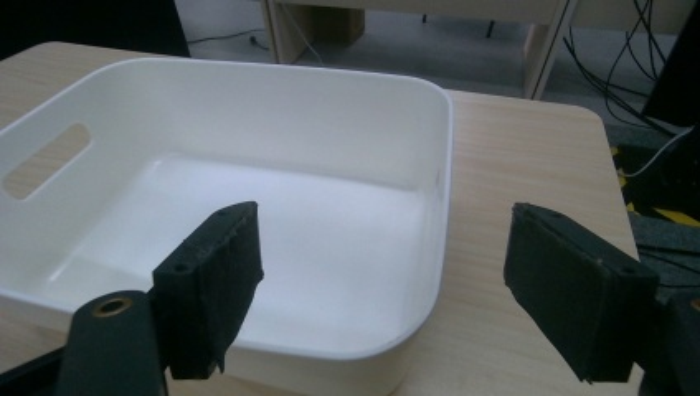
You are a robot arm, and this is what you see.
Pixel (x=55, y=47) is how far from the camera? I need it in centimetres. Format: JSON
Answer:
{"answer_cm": 55.3}
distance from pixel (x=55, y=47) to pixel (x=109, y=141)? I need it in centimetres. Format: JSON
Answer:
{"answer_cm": 40.3}
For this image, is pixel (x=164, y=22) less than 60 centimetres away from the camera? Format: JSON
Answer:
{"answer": false}
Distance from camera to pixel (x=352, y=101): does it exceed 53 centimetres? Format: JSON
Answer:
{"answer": false}
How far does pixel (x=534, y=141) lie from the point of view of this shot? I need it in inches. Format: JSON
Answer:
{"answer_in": 13.5}
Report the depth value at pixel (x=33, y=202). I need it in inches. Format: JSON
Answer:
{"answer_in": 10.0}
